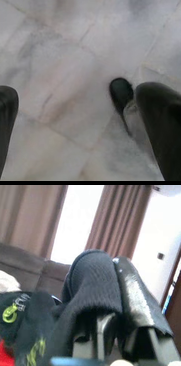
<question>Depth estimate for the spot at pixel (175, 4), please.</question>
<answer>610 millimetres.</answer>
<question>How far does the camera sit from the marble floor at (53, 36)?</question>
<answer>623 millimetres.</answer>
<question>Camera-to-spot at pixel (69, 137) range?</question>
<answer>661 millimetres.</answer>
